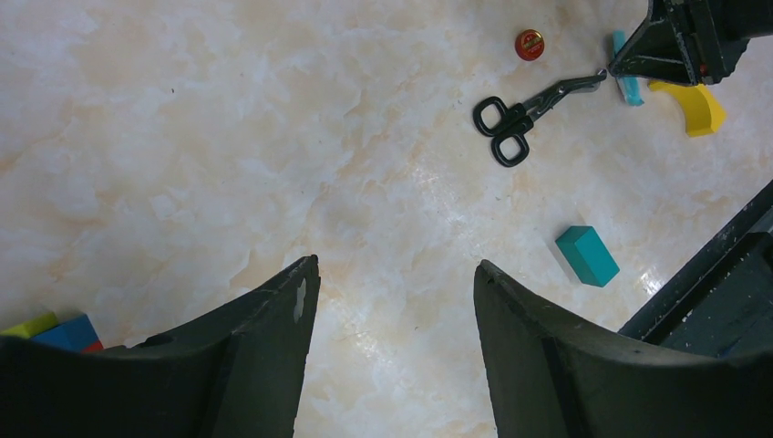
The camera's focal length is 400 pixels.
Input: In this wrist-cam shot, is the black scissors on the left or the right side of the fingers?
Output: Right
Input: Where's the teal block at x=581, y=245 relative to the claw, left or right?
Output: Right
Input: What's the distance from my viewpoint to the black scissors? Use cm.
Output: 34.3 cm
